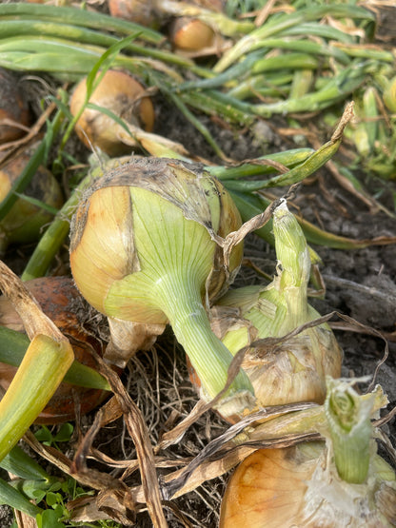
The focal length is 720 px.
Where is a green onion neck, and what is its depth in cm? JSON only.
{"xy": [198, 336], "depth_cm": 33.5}
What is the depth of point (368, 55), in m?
0.708
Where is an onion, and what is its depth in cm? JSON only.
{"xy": [160, 261], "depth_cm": 35.7}
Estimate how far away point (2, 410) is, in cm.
33.7
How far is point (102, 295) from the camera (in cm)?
37.2
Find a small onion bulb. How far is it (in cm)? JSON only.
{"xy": [118, 104], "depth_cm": 56.0}
